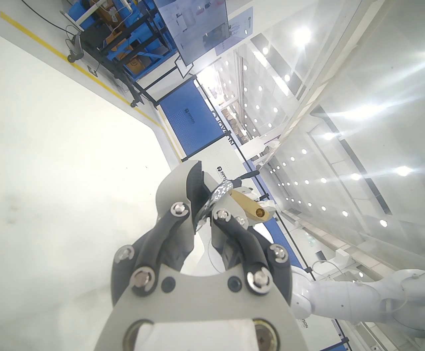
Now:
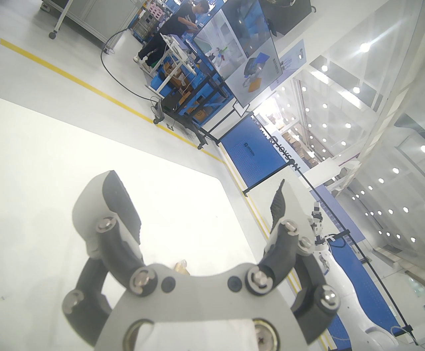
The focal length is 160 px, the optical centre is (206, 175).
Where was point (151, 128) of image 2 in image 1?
[64, 66]
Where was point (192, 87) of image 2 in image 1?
[125, 26]
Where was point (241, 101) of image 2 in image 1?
[184, 58]
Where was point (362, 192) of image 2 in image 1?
[278, 167]
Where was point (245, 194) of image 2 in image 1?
[183, 162]
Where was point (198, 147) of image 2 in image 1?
[131, 105]
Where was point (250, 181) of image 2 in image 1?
[189, 150]
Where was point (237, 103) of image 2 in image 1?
[180, 60]
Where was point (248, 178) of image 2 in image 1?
[187, 146]
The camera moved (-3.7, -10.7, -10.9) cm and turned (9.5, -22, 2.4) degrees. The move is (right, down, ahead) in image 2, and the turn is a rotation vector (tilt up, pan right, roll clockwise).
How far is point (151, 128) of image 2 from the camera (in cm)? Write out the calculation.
Same point in image 1: (64, 66)
Lens distortion: too large to triangulate
Estimated depth ≈ 211.3 cm
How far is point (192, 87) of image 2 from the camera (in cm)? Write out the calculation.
Same point in image 1: (125, 26)
Lens distortion: too large to triangulate
Estimated depth ≈ 303.3 cm
